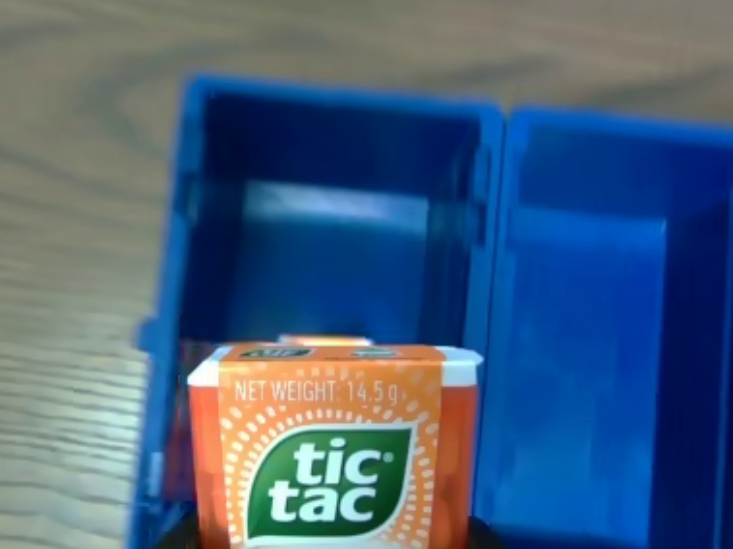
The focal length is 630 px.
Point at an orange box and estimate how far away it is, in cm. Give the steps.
Position in the image: (331, 426)
Edges: (198, 507), (469, 507)
Apparent size = 469 − 198 = 271 px
True size ≈ 3.5 cm
Depth = focal length × true size / apparent size = 630 × 3.5 / 271 = 8.1 cm
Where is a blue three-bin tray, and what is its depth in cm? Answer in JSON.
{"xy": [689, 275], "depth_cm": 24.3}
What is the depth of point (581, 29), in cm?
27.6
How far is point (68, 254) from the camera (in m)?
0.270
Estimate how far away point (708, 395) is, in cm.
22.4
